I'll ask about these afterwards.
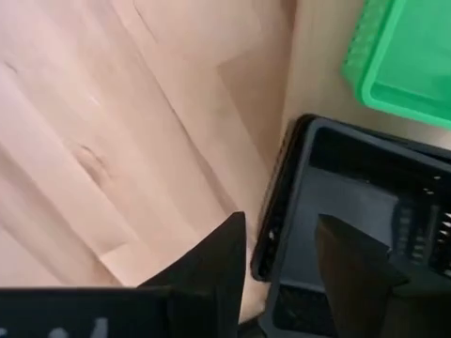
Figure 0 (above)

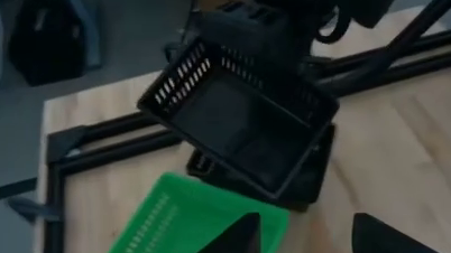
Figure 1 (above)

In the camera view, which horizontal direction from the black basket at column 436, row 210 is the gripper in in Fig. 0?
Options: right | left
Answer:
left
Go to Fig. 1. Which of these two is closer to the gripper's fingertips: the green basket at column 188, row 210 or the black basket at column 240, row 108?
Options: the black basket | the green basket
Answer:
the black basket
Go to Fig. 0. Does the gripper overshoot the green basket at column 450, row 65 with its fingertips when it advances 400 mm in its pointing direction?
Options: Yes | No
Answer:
Yes
